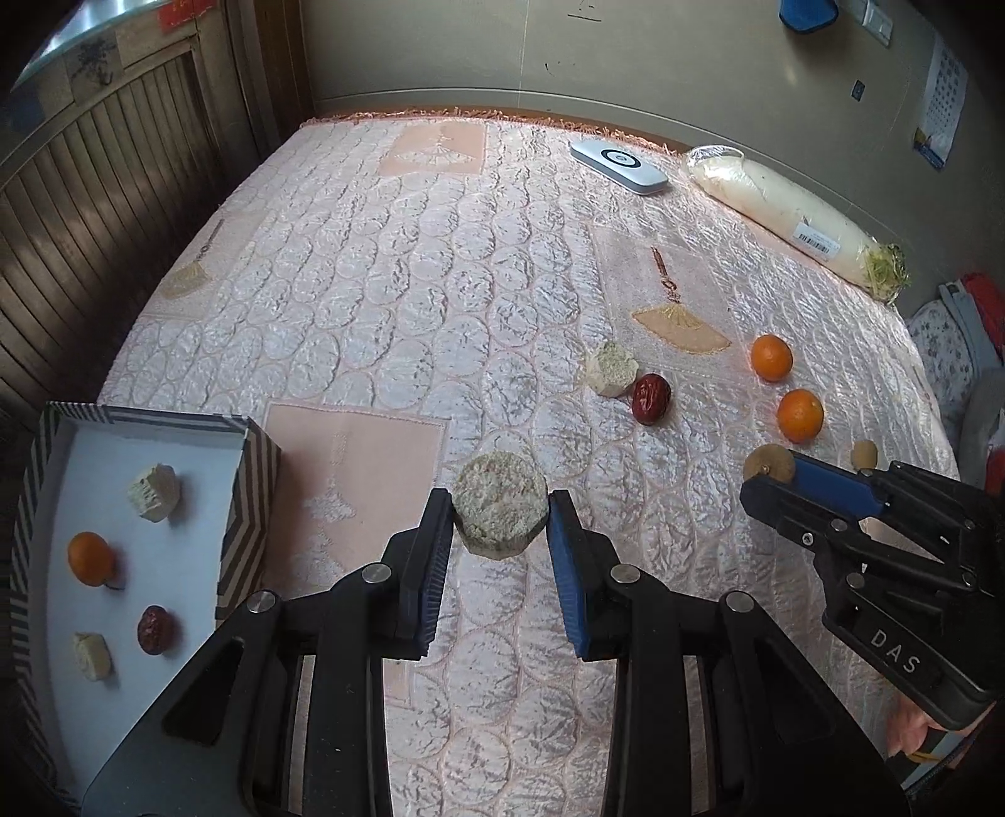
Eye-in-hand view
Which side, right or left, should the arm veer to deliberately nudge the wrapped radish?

right

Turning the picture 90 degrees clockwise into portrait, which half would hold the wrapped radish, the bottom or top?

bottom

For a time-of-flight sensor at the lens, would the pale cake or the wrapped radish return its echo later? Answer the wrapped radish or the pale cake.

the wrapped radish

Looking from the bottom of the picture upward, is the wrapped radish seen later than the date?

yes

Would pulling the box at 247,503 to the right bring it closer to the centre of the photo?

yes

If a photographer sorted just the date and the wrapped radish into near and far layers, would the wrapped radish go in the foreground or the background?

the background

